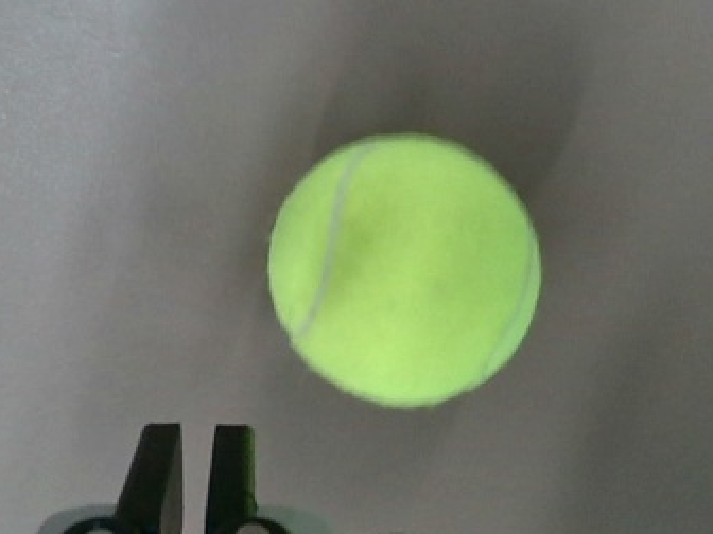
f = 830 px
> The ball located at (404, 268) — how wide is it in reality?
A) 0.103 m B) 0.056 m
B)
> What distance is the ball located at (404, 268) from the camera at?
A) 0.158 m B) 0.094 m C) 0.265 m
A)
